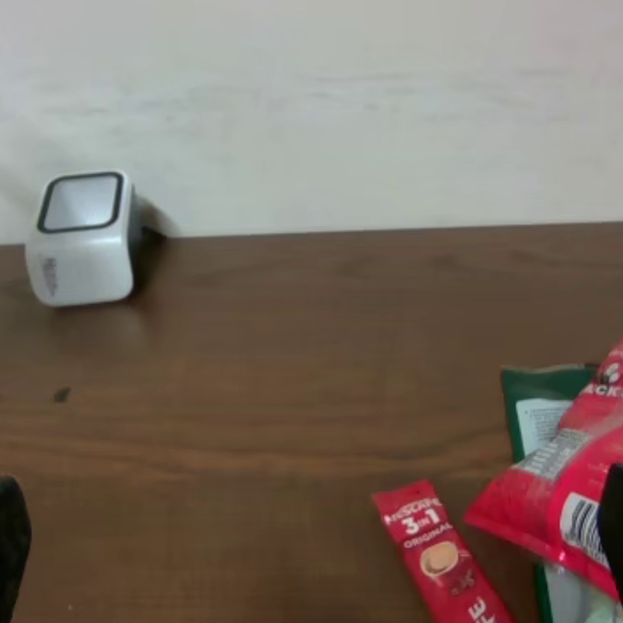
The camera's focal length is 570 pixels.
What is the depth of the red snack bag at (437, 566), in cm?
26.1
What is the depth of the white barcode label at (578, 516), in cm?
21.9
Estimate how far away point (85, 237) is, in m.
0.490
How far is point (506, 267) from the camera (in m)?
0.526
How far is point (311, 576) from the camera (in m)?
0.270
